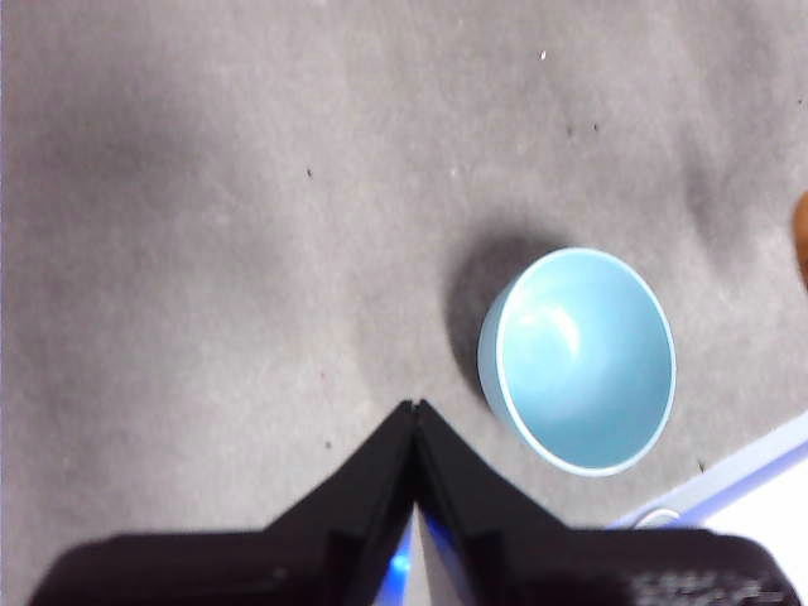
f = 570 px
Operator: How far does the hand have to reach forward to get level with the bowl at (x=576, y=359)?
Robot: 23.2 centimetres
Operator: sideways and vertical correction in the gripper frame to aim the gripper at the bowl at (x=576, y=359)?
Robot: right 10.5 centimetres, then down 9.4 centimetres
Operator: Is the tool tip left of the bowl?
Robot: yes
